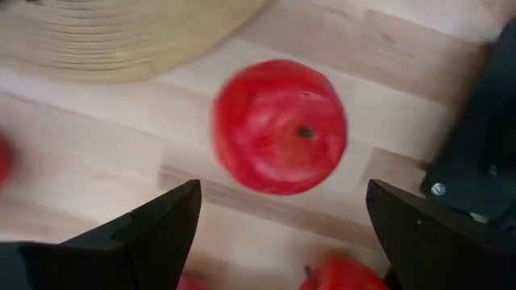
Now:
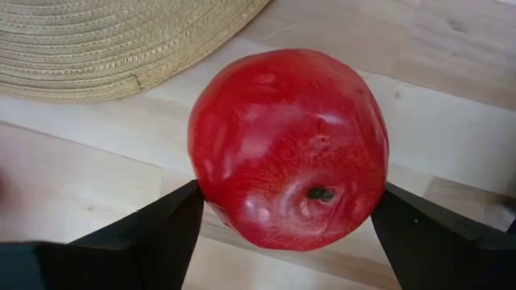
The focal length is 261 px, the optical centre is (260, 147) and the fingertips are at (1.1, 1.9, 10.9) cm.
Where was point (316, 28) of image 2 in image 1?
[292, 33]
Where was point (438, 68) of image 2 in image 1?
[377, 67]
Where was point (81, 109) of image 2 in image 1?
[99, 89]
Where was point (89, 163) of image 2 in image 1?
[102, 135]
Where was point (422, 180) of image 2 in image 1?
[367, 150]
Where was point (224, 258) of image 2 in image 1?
[213, 218]
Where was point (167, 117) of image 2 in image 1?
[175, 99]
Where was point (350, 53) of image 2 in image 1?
[316, 52]
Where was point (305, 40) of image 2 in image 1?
[284, 41]
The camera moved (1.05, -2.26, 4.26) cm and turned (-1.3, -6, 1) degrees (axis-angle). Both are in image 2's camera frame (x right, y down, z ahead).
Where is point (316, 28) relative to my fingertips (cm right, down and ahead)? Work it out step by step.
Same point in image 1: (292, 33)
Lens distortion: small
With the camera's turn undone = (292, 33) rotated by (1.3, 6, -1) degrees = (319, 23)
Shift in y = 23 - 28 = -5 px, too small to triangulate
Depth ~ 13.1 cm
Right of the camera = (x - centre x) * depth / focal length = (316 - 260) * 13.1 / 261 = 2.8 cm
Down from the camera = (y - centre y) * depth / focal length = (28 - 147) * 13.1 / 261 = -6.0 cm
From the fingertips = (right, down, depth) - fingertips = (2.8, -6.0, 13.1) - (1.1, 1.9, 10.9) = (1.7, -7.9, 2.2) cm
Between the fingers? no
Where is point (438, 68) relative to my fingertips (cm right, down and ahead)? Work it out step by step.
Same point in image 1: (377, 67)
Lens distortion: small
With the camera's turn undone = (377, 67) rotated by (1.3, 6, -1) degrees = (411, 53)
Shift in x = 411 - 438 = -27 px
Pixels from centre = 411 - 260 = 151 px
Depth = (focal length * move right - pixels from centre * move ahead) / shift = (261 * 1.05 - 151 * 4.26) / (-27) = (274.05 - 643.26) / (-27) = -369.21 / (-27) = 13.7 cm
Right of the camera = (x - centre x) * depth / focal length = (438 - 260) * 13.7 / 261 = 9.3 cm
Down from the camera = (y - centre y) * depth / focal length = (68 - 147) * 13.7 / 261 = -4.1 cm
From the fingertips = (right, down, depth) - fingertips = (9.3, -4.1, 13.7) - (1.1, 1.9, 10.9) = (8.2, -6.0, 2.8) cm
Between the fingers? no
